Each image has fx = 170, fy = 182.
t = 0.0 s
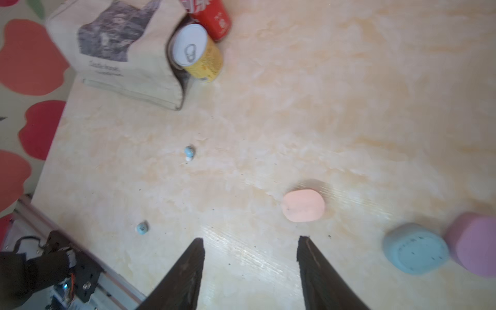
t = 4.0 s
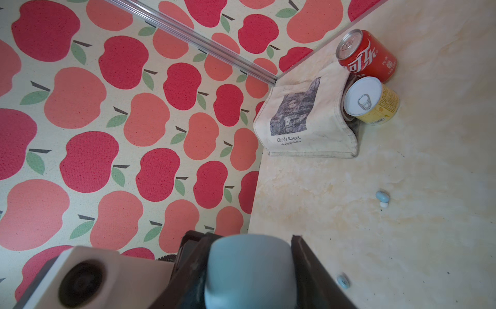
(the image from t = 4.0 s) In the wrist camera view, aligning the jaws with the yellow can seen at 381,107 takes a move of 9.5 in to the right and 0.3 in up.
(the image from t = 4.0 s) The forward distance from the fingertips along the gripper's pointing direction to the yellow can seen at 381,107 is 10.2 in.
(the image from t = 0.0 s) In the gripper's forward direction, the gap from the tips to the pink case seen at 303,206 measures 5.4 in.
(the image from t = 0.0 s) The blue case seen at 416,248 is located 9.1 in from the end effector's fingertips.
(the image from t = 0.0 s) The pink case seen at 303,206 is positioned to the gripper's right.
